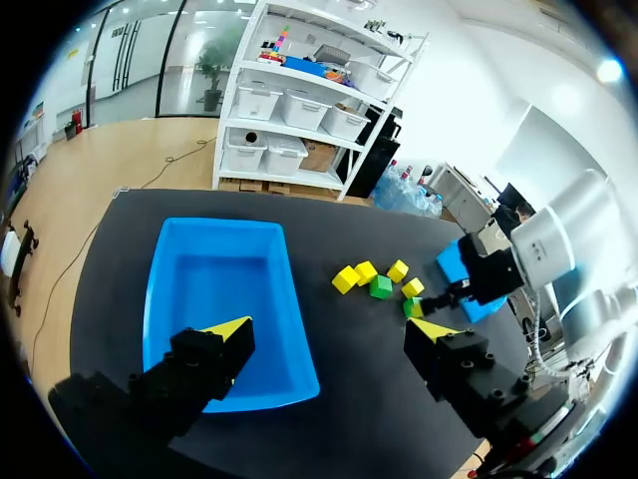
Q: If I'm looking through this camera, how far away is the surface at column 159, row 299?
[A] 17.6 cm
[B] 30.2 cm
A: [A]
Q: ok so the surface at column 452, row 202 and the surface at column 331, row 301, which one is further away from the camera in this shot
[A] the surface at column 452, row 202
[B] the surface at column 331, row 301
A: [A]
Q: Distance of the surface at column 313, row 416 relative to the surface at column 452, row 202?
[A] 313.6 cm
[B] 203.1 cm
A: [A]
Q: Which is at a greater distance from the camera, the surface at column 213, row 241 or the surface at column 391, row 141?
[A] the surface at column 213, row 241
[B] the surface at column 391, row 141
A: [B]
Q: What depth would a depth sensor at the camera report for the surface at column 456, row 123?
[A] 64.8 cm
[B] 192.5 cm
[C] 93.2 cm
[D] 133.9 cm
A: [B]
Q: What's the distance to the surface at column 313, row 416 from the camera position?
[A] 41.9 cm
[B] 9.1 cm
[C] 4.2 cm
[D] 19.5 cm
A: [D]
